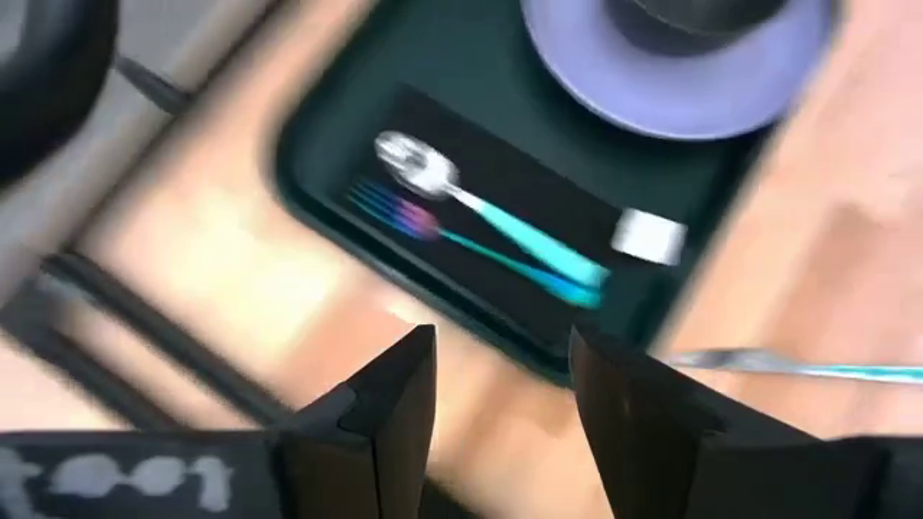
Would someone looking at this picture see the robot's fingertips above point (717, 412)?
yes

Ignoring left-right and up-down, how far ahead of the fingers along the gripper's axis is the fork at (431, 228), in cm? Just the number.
27.5

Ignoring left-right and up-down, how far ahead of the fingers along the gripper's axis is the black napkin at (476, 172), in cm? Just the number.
29.9

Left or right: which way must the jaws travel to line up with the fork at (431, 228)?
left

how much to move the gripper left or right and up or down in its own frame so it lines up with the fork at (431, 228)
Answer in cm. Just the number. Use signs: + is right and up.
[-3.8, -4.9]

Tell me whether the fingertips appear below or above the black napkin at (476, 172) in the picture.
below

